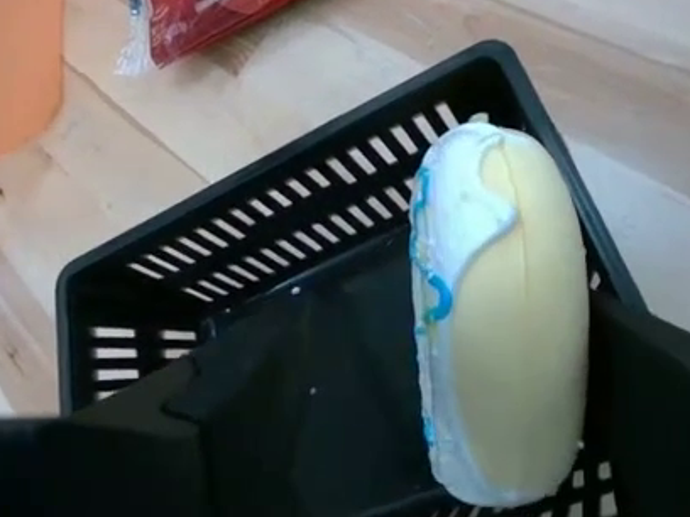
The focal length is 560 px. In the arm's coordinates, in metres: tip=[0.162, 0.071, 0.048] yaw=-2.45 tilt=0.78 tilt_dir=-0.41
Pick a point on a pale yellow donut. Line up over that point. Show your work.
Pale yellow donut: pixel (498, 299)
Spot straight below the gripper: (451, 310)
Offset right in the picture ≈ 0.014 m
Offset up in the picture ≈ -0.002 m
Picture right, in the arm's axes = (cos(yaw), sin(yaw)) = (cos(-2.45), sin(-2.45)) = (-0.770, -0.638)
Picture up, in the arm's axes = (-sin(yaw), cos(yaw)) = (0.638, -0.770)
Move = offset right × picture right + offset up × picture up = 0.014 × (-0.770, -0.638) + (-0.002) × (0.638, -0.770) = (-0.012, -0.007) m
Goal = tip + move = (0.162, 0.071) + (-0.012, -0.007) = (0.150, 0.064) m
Distance to move = √((-0.012)² + (-0.007)²) = 0.014 m
Already lined up (within 0.02 m)? 0.014 < 0.02, so yes
